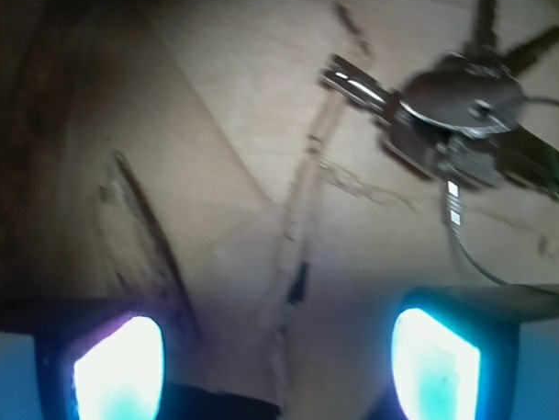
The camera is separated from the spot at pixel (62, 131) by 0.10 m.
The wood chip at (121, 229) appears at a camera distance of 0.10 m.
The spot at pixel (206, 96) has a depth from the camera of 0.11 m.
